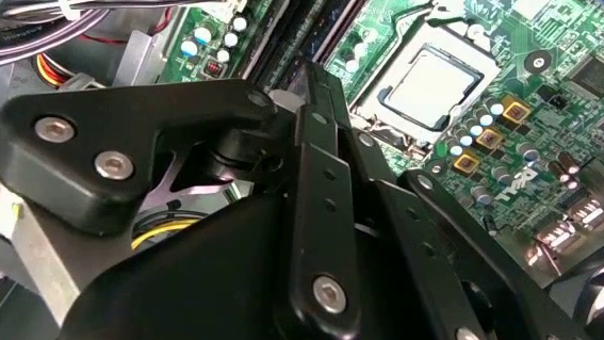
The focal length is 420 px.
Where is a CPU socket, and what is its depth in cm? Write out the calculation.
Position in the image: (437, 73)
Opposite edges: (393, 129), (463, 38)
Apparent span = √((463 − 393)² + (129 − 38)²) = 115 px
Real span ≈ 5.5 cm
Distance from the camera = focal length × real span ÷ apparent span = 420 × 5.5 ÷ 115 = 20.1 cm
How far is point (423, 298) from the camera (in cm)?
7.2
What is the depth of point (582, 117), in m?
0.210
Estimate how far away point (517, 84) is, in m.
0.205
